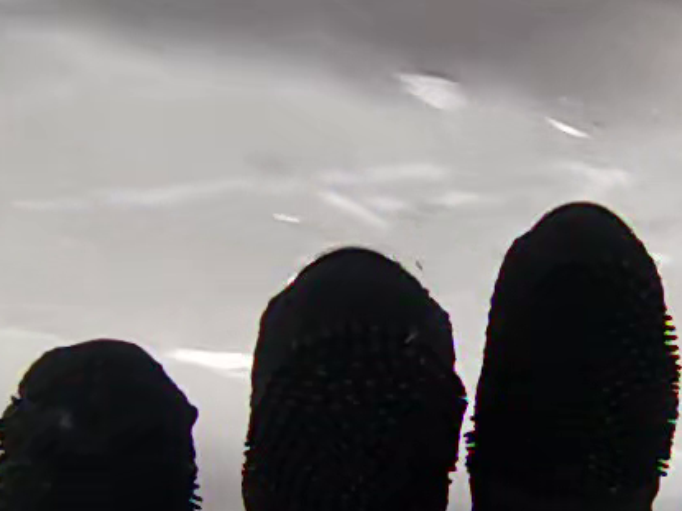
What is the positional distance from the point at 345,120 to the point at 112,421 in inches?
2.24

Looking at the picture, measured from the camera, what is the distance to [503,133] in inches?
5.22

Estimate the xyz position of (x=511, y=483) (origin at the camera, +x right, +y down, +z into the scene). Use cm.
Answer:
(1.7, 2.2, 8.4)

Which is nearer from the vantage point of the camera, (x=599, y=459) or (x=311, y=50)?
(x=599, y=459)

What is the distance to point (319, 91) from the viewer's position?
0.425ft

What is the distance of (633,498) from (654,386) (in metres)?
0.011

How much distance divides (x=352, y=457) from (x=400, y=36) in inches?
2.31

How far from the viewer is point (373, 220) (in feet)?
0.510

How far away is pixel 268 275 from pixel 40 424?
0.266 ft

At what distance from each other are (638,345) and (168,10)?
0.238 ft

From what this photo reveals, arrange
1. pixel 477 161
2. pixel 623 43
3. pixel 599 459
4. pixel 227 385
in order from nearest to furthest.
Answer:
1. pixel 599 459
2. pixel 623 43
3. pixel 477 161
4. pixel 227 385

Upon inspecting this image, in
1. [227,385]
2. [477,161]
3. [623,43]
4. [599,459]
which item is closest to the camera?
[599,459]

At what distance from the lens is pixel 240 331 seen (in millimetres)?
197

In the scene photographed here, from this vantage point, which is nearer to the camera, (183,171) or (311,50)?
(311,50)

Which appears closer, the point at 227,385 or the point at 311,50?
the point at 311,50

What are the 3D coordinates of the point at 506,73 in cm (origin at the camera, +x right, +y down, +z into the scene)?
(2.3, -2.4, 12.2)

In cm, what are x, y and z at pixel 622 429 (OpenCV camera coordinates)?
(2.7, 1.6, 8.1)

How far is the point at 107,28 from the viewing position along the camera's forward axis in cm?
12.5

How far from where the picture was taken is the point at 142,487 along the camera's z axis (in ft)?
0.329

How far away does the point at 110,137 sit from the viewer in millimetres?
144

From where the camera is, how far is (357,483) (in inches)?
3.29

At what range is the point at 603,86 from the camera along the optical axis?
0.121 metres
